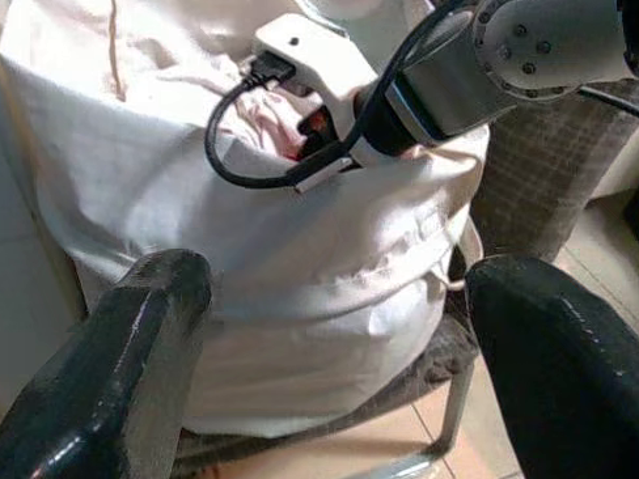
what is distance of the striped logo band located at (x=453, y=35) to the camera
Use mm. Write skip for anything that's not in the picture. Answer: skip
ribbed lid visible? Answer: no
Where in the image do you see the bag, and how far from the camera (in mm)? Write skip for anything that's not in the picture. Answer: (x=259, y=213), 313 millimetres
